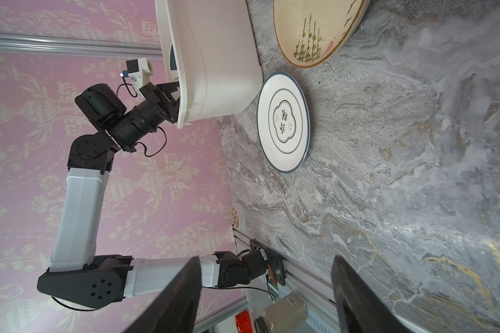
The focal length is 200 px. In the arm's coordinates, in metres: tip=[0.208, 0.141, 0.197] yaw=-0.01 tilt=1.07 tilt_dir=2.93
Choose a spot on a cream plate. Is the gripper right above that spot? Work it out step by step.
Cream plate: at (318, 13)
Where the gripper would land: (444, 185)
Gap right in the picture ≈ -0.174 m
Gap up in the picture ≈ 0.177 m
Picture right, in the arm's axes = (cos(yaw), sin(yaw)) = (cos(-0.01), sin(-0.01)) = (1.000, -0.010)
Picture up, in the arm's axes = (-sin(yaw), cos(yaw)) = (0.010, 1.000)
Move = gap right × picture right + gap up × picture up = -0.174 × (1.000, -0.010) + 0.177 × (0.010, 1.000) = (-0.172, 0.179) m
New position = tip + move = (0.208, 0.141) + (-0.172, 0.179) = (0.036, 0.320) m
Distance to move = √((-0.172)² + 0.179²) = 0.248 m
Lined up (within 0.02 m)? 0.248 ≥ 0.02, so no
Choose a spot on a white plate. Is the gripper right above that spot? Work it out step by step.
White plate: at (283, 119)
Where the gripper would land: (444, 185)
Gap right in the picture ≈ -0.260 m
Gap up in the picture ≈ 0.031 m
Picture right, in the arm's axes = (cos(yaw), sin(yaw)) = (cos(-0.01), sin(-0.01)) = (1.000, -0.010)
Picture up, in the arm's axes = (-sin(yaw), cos(yaw)) = (0.010, 1.000)
Move = gap right × picture right + gap up × picture up = -0.260 × (1.000, -0.010) + 0.031 × (0.010, 1.000) = (-0.260, 0.034) m
New position = tip + move = (0.208, 0.141) + (-0.260, 0.034) = (-0.052, 0.175) m
Distance to move = √((-0.260)² + 0.034²) = 0.262 m
Lined up (within 0.02 m)? 0.262 ≥ 0.02, so no
